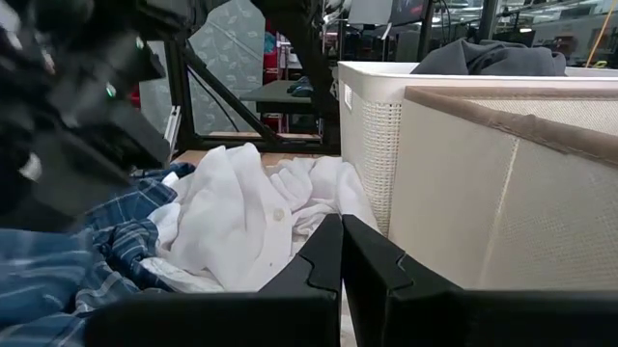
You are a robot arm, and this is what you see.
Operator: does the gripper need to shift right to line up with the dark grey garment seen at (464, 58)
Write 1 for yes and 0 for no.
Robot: 1
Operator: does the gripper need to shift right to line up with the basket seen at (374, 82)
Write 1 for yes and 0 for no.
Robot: 1
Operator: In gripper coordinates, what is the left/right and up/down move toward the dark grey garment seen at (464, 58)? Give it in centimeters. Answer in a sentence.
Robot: Move the gripper 17.0 centimeters to the right and 5.6 centimeters up.
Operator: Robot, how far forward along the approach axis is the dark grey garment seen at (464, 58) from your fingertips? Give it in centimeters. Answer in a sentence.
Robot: Measured along the approach axis, the fingertips are short of the dark grey garment seen at (464, 58) by 29.3 centimeters.
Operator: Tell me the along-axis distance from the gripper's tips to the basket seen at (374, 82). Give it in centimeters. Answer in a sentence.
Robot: Depth-wise, along the approach, the basket seen at (374, 82) lies in front of the fingers by 18.5 centimeters.
